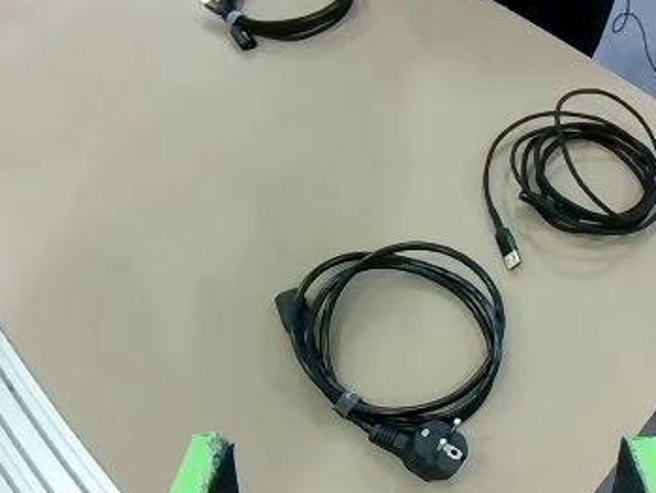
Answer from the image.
Operator: Estimate depth: the small flat connector @ 508,245.
a: 530 millimeters
b: 265 millimeters
Robot: a: 530 millimeters
Operator: What's the z-distance of the tan table @ 85,189 from the camera?
a: 1054 millimeters
b: 604 millimeters
Robot: b: 604 millimeters
Operator: Please estimate how far the spot at 15,224 lies from the tan table @ 85,189.
a: 38 millimeters
b: 75 millimeters
Robot: b: 75 millimeters
Operator: Which one is closer to the lens, the spot at 113,102 or the spot at 27,317, in this image?
a: the spot at 113,102
b: the spot at 27,317
Robot: b: the spot at 27,317
Operator: From this vantage point, how far off is the spot at 275,145?
a: 615 millimeters
b: 152 millimeters
c: 1238 millimeters
d: 305 millimeters
Robot: a: 615 millimeters
Operator: Camera distance of the spot at 531,155?
a: 589 millimeters
b: 280 millimeters
c: 133 millimeters
Robot: a: 589 millimeters
